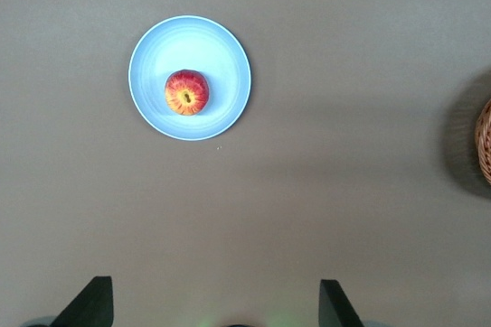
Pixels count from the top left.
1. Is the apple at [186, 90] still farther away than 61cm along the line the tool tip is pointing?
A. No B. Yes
A
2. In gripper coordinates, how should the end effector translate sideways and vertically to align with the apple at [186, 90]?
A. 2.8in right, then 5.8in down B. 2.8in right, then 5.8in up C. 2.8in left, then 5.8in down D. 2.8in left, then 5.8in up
D
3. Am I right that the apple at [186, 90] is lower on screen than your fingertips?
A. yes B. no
B
